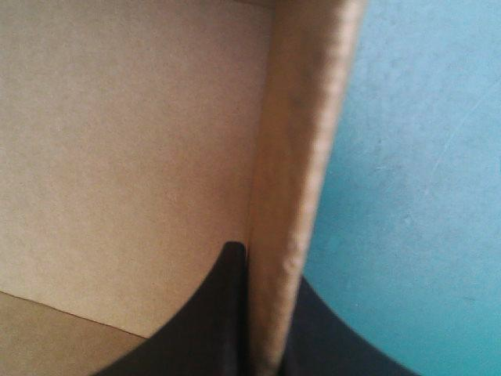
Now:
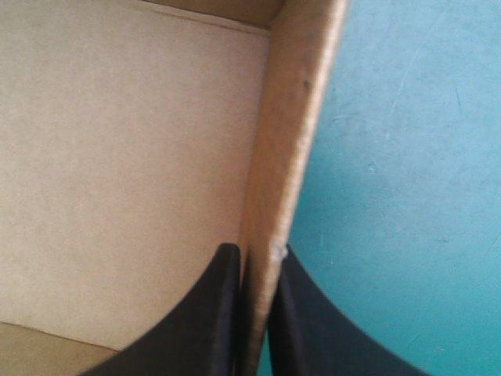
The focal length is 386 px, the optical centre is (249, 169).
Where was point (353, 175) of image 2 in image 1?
[399, 219]
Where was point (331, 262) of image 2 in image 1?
[364, 300]
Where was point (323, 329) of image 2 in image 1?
on the gripper
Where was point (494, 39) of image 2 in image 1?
out of view
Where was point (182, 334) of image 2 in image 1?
on the gripper
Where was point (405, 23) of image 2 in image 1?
[473, 80]
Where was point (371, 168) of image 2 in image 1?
[418, 216]
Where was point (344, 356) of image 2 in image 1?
on the gripper
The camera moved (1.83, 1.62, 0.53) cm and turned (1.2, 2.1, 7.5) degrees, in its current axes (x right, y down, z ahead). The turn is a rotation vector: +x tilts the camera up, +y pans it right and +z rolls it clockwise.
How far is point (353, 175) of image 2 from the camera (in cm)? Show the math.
Match in image 1: (399, 219)
Lens distortion: small
Without the rotation = (399, 219) rotated by (-1.2, -2.1, -7.5) degrees = (389, 208)
Parallax in x = 389 - 353 = 36 px
Pixels from centre = 389 - 249 = 140 px
Depth = (focal length * move right - pixels from centre * move ahead) / parallax = (386 * 1.83 - 140 * 0.53) / 36 = (706.38 - 74.2) / 36 = 632.18 / 36 = 17.6 cm
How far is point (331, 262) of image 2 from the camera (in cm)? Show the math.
Match in image 1: (364, 300)
Lens distortion: small
Without the rotation = (364, 300) rotated by (-1.2, -2.1, -7.5) degrees = (366, 292)
Parallax in x = 366 - 331 = 35 px
Pixels from centre = 366 - 249 = 117 px
Depth = (focal length * move right - pixels from centre * move ahead) / parallax = (386 * 1.83 - 117 * 0.53) / 35 = (706.38 - 62.01) / 35 = 644.37 / 35 = 18.4 cm
